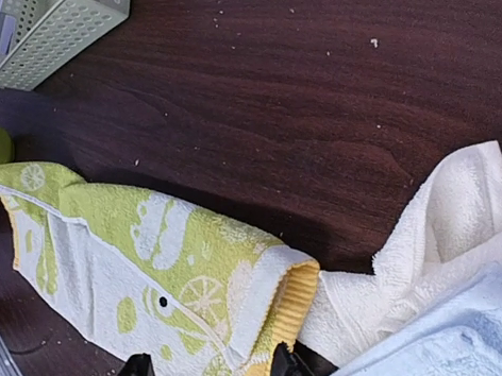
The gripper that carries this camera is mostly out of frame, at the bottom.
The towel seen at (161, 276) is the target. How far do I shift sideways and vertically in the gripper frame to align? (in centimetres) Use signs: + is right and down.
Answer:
-4.0, 10.1
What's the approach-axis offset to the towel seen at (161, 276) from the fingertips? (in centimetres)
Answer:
16.6
